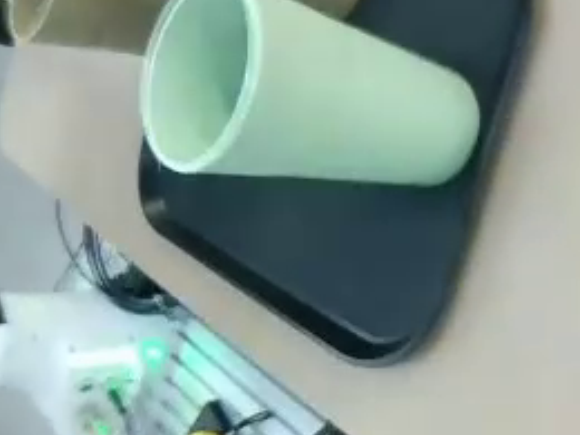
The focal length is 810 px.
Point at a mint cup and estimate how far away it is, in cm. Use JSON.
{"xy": [257, 85], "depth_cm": 30.9}
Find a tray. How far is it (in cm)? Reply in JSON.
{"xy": [355, 264], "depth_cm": 48.5}
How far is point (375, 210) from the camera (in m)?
0.475
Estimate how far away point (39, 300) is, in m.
0.886
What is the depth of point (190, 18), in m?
0.359
